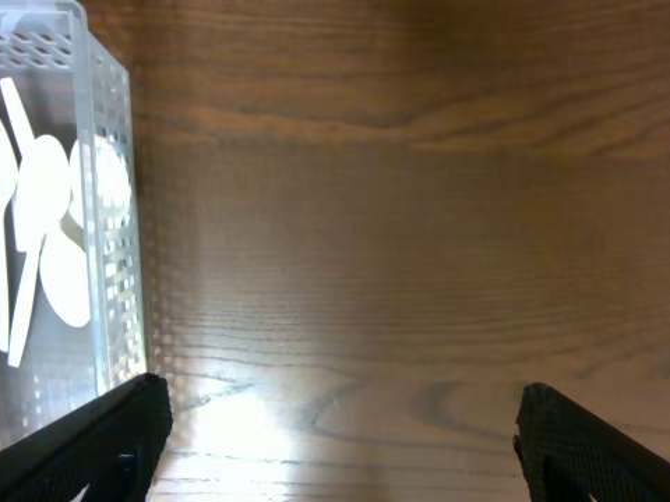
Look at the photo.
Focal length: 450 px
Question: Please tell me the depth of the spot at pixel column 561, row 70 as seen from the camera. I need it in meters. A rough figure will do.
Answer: 0.34

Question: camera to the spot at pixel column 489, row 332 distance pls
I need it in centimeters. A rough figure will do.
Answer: 36

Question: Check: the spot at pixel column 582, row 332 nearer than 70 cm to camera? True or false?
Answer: true

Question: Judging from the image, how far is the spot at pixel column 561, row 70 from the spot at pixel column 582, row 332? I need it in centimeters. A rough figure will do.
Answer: 21

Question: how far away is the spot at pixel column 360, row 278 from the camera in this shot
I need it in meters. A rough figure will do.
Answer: 0.34

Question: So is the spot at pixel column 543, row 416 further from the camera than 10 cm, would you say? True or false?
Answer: false

